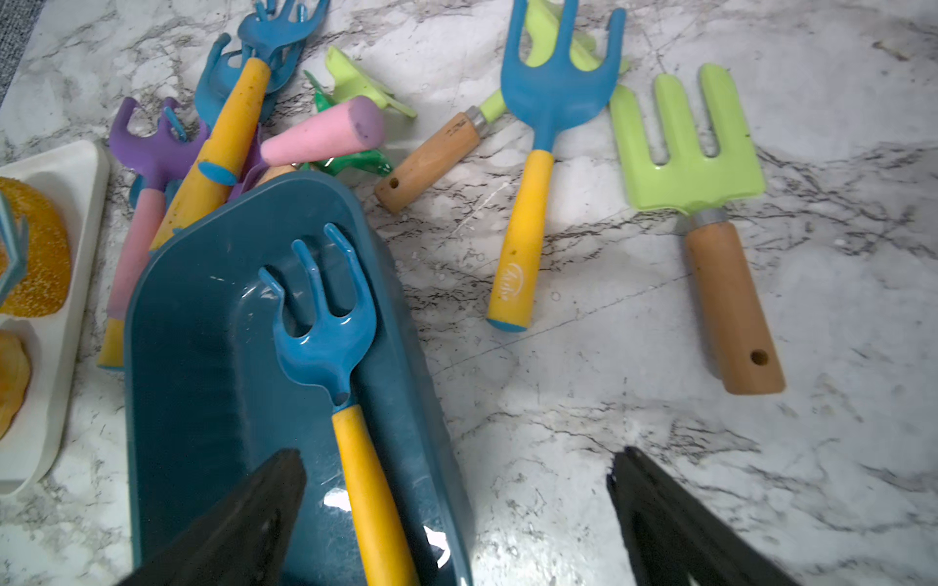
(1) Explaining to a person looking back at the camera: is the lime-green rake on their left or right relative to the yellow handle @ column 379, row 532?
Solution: Left
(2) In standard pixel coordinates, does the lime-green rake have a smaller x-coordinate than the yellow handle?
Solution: No
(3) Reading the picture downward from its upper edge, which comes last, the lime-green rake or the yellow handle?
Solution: The yellow handle
